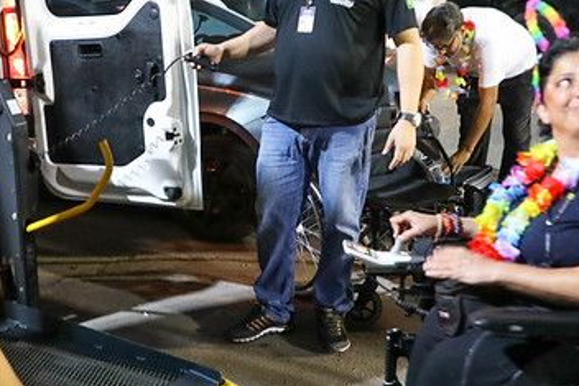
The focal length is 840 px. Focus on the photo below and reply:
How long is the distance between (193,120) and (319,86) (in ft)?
1.76

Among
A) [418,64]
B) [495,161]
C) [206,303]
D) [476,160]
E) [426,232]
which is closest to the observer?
[426,232]

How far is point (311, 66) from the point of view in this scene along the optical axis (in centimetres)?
348

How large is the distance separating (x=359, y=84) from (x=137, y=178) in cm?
102

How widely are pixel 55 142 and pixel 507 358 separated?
2.37m

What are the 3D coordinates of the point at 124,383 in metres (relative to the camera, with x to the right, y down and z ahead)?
(-0.63, 0.73, 3.19)

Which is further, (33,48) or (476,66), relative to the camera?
(476,66)

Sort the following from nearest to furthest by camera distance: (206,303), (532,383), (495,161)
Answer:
(532,383)
(206,303)
(495,161)

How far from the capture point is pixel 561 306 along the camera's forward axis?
2203mm

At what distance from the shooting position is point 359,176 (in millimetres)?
3659

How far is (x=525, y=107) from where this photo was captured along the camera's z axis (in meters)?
5.47

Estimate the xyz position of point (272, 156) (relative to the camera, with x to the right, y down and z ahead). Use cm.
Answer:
(-8, -16, 362)

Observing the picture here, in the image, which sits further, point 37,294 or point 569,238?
point 37,294

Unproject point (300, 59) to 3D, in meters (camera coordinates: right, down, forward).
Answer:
(0.04, -0.55, 3.50)

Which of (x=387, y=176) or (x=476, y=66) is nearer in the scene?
(x=387, y=176)

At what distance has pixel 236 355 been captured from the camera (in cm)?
366

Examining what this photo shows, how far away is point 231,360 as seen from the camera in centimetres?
362

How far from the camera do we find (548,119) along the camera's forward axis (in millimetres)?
2418

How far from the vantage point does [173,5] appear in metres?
3.29

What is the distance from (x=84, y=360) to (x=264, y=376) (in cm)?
73

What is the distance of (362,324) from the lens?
13.1 ft

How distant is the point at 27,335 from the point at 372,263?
67.9 inches

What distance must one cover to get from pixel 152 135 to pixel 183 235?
176 cm
